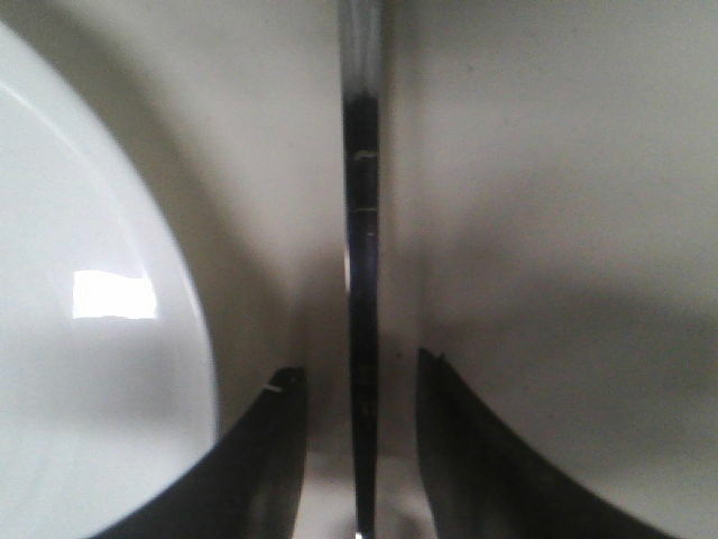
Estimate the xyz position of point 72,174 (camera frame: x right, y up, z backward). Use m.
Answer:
(-0.059, 0.017, -0.117)

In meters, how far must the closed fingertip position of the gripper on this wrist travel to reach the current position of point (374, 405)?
0.013

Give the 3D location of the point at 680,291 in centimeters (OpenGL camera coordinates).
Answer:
(7.3, -0.8, -12.5)

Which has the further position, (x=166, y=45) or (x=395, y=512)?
(x=395, y=512)

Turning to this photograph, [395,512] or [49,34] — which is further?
[395,512]

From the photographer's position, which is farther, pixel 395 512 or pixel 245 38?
pixel 395 512

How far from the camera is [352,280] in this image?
0.404 ft

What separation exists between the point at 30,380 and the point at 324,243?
7.3cm

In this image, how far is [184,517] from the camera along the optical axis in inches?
2.58

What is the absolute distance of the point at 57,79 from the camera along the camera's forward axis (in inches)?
4.43

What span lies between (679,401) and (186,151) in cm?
12.5

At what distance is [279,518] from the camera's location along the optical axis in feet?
0.278

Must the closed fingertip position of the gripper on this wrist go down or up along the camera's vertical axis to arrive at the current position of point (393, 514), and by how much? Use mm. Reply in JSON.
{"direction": "down", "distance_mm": 30}

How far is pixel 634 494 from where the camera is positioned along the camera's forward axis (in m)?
0.134

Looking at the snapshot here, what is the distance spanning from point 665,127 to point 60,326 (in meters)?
0.138

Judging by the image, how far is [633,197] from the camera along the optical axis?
12.1 cm

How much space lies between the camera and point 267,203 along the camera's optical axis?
0.394 feet

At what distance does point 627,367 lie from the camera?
0.128 metres

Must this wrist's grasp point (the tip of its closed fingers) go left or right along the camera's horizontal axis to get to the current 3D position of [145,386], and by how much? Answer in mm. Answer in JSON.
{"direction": "left", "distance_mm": 51}

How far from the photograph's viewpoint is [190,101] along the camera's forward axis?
116mm

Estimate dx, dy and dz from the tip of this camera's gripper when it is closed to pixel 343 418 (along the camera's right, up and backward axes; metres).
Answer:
(-0.006, -0.006, -0.013)

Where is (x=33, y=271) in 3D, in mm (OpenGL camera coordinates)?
(-70, -3, -121)

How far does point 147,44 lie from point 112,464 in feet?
0.307

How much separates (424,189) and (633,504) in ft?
0.301

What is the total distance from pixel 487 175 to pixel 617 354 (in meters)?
0.051
